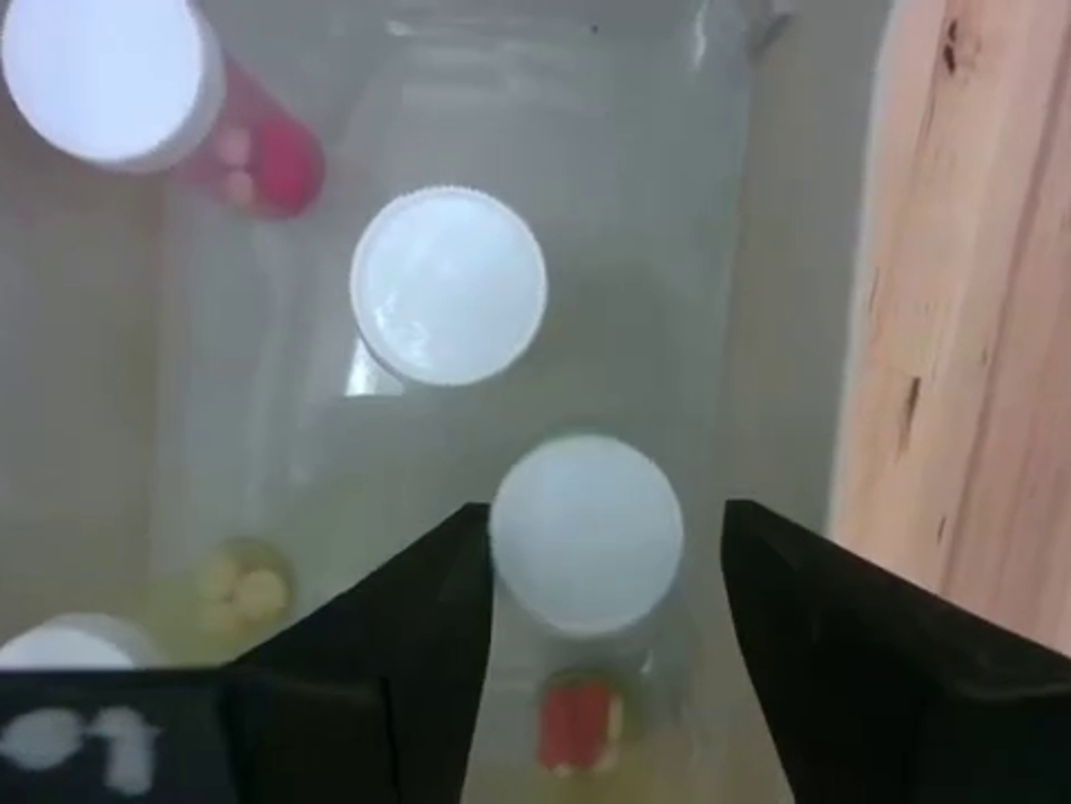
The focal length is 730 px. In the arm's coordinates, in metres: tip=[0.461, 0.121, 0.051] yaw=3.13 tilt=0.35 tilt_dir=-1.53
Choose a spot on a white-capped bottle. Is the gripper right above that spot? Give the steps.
White-capped bottle: pixel (587, 532)
Going straight down, the gripper lands at: (616, 536)
Offset right in the image ~ -0.004 m
Offset up in the image ~ 0.003 m
Image right, in the arm's axes = (cos(yaw), sin(yaw)) = (cos(3.13), sin(3.13)) = (-1.000, 0.012)
Image up, in the arm's axes = (-sin(yaw), cos(yaw)) = (-0.012, -1.000)
Move = offset right * image right + offset up * image up = -0.004 * (-1.000, 0.012) + 0.003 * (-0.012, -1.000) = (0.004, -0.003) m
New position = tip + move = (0.461, 0.121) + (0.004, -0.003) = (0.465, 0.118) m
Length of the move = sqrt(0.004**2 + (-0.003)**2) = 0.005 m
Lined up (within 0.02 m)? 0.005 < 0.02, so yes
